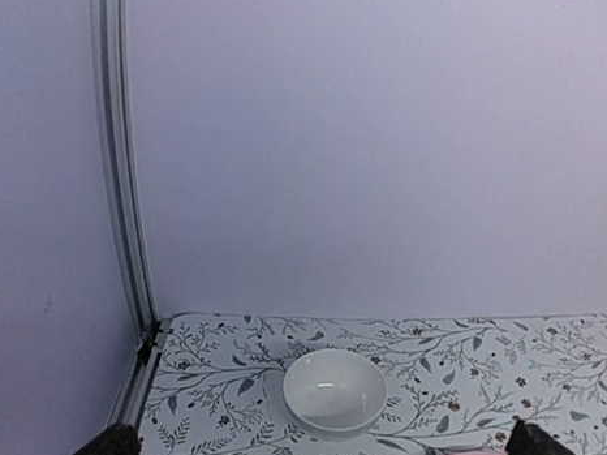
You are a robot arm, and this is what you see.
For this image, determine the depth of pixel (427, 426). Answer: 48.5 cm
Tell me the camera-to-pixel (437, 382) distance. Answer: 54.9 cm
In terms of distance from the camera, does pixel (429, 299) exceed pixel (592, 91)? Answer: yes
